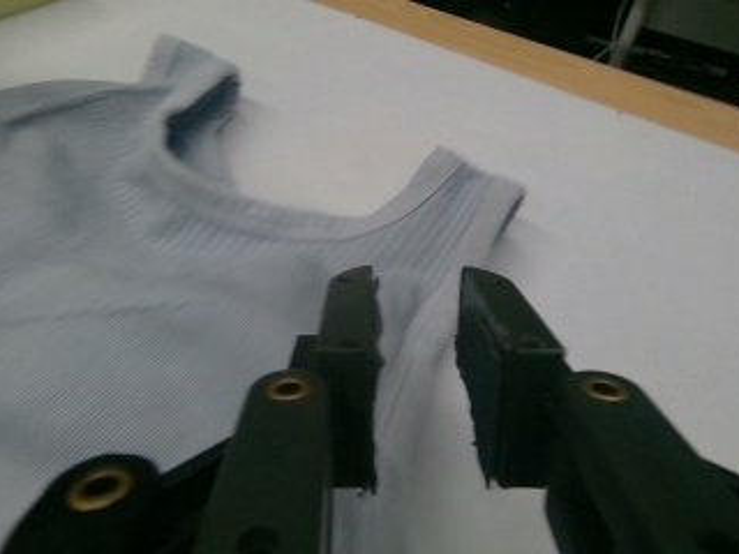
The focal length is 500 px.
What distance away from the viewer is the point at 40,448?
0.425 feet

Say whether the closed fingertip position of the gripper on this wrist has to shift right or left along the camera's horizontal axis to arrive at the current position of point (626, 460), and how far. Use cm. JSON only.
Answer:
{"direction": "right", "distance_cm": 1.9}

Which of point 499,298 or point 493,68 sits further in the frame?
point 493,68

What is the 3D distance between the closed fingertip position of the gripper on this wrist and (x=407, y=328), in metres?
0.071

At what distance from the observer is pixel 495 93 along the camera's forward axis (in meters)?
0.315

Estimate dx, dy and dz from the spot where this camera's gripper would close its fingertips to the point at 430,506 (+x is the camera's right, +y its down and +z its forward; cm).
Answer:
(0.9, 6.4, 4.1)

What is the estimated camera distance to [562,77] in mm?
363

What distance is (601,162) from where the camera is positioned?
27.2 cm

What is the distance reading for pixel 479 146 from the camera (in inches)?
10.94

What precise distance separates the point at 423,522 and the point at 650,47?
5.649 feet

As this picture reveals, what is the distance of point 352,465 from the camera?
0.072 m

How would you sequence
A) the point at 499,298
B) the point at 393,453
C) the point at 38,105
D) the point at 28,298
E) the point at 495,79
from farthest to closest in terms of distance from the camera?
the point at 495,79 → the point at 38,105 → the point at 28,298 → the point at 393,453 → the point at 499,298

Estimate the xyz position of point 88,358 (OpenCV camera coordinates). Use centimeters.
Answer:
(-9.1, 2.7, 16.2)

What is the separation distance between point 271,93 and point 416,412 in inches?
8.76

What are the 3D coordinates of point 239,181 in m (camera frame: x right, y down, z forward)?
(-0.065, -0.048, 0.251)

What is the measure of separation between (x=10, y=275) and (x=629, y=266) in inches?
9.90

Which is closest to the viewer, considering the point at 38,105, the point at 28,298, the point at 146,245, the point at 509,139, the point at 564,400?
the point at 564,400

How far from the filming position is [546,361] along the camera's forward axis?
0.074 metres

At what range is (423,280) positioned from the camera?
197 mm

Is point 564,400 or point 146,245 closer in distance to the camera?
point 564,400

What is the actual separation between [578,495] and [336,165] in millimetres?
220

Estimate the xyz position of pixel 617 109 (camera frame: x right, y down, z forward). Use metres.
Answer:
(0.154, -0.104, 0.308)

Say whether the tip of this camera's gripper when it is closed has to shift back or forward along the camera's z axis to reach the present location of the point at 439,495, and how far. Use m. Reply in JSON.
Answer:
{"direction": "forward", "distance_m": 0.044}

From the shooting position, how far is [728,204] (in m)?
0.253

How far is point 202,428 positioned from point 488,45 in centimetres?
36.1

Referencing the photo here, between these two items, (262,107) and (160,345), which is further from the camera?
(262,107)
